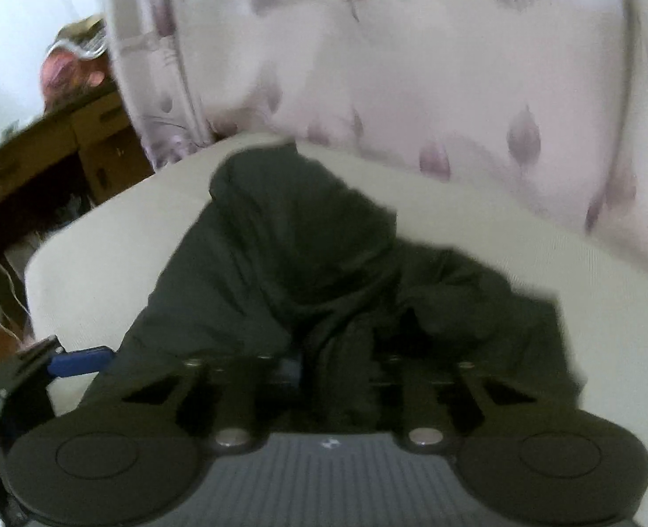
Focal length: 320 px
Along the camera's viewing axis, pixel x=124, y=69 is 78 centimeters out.
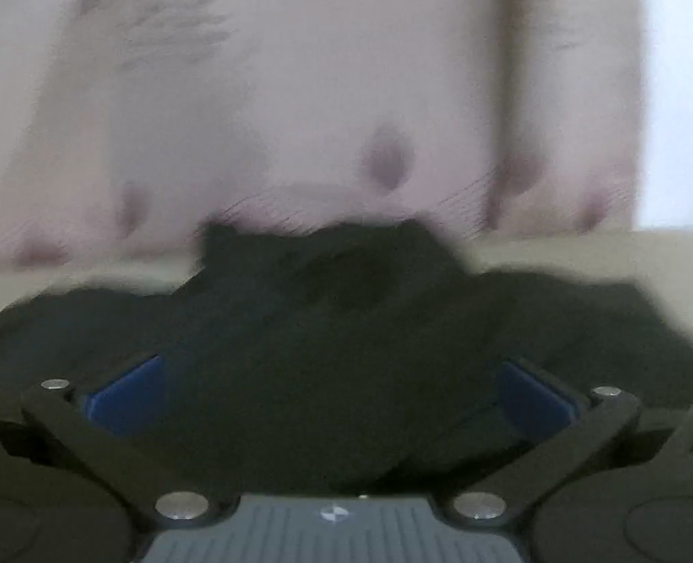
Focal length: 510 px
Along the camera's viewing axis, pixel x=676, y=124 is 56 centimeters out.
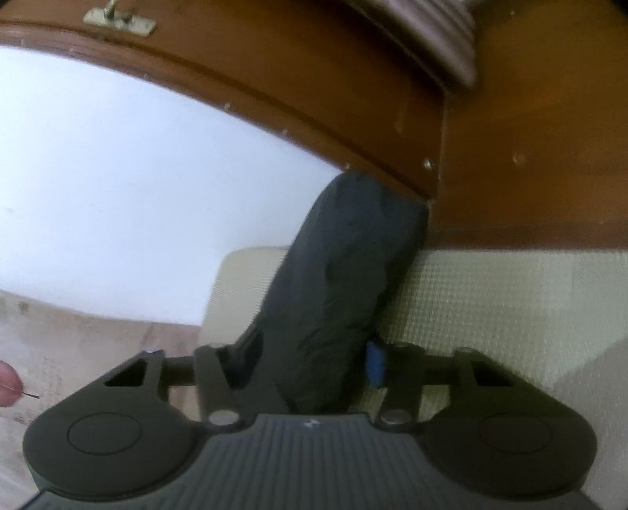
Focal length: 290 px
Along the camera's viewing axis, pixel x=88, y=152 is 37 centimeters out.
